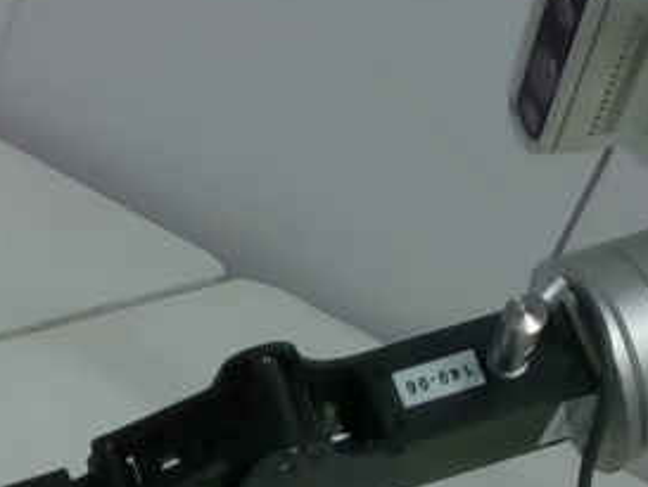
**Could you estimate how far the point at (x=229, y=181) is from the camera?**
Measured from the camera, the point at (x=229, y=181) is 908mm away.

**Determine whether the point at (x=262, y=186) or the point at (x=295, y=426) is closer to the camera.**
Comparing how far the point at (x=262, y=186) and the point at (x=295, y=426) are from the camera, the nearer is the point at (x=295, y=426).

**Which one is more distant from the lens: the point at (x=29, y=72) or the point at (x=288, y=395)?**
Between the point at (x=29, y=72) and the point at (x=288, y=395), the object deeper in the scene is the point at (x=29, y=72).

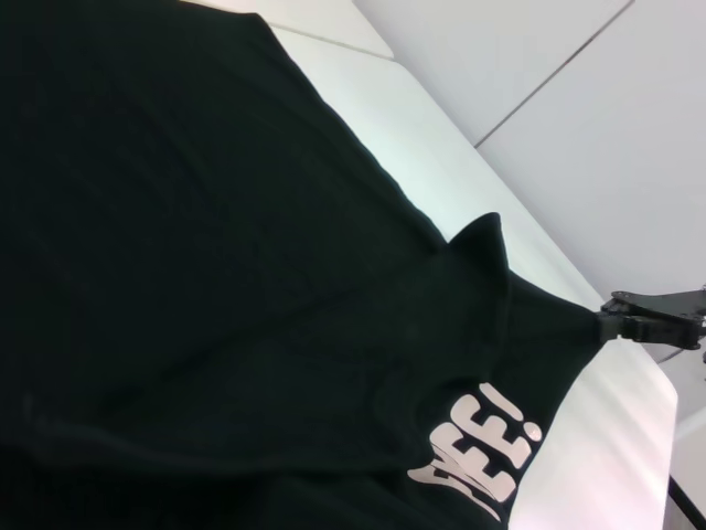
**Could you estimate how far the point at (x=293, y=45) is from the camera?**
Measured from the camera, the point at (x=293, y=45) is 695mm away.

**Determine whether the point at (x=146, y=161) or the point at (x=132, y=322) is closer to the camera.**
Comparing how far the point at (x=146, y=161) and the point at (x=132, y=322) are from the camera, the nearer is the point at (x=132, y=322).

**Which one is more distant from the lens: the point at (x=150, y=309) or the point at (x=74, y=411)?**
Between the point at (x=150, y=309) and the point at (x=74, y=411), the object deeper in the scene is the point at (x=150, y=309).

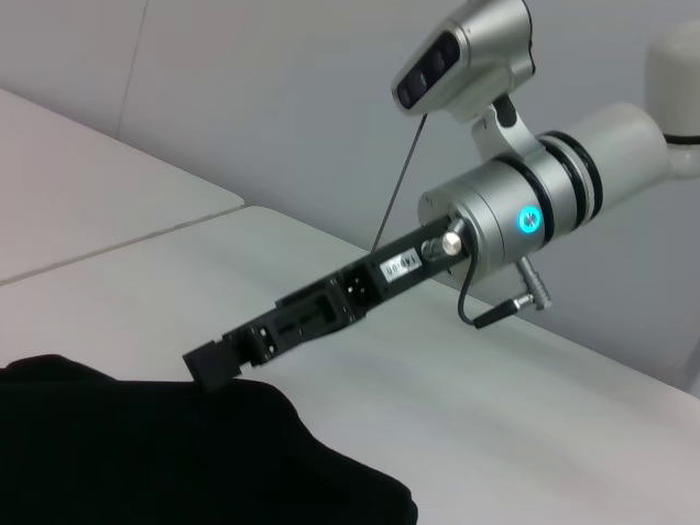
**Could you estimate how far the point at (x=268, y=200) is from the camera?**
Measured from the camera, the point at (x=268, y=200) is 874mm away.

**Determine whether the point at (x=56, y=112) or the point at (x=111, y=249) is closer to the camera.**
Comparing how far the point at (x=56, y=112) and the point at (x=111, y=249) are from the camera, the nearer is the point at (x=111, y=249).

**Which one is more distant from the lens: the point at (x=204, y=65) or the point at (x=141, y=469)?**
Between the point at (x=204, y=65) and the point at (x=141, y=469), the object deeper in the scene is the point at (x=204, y=65).

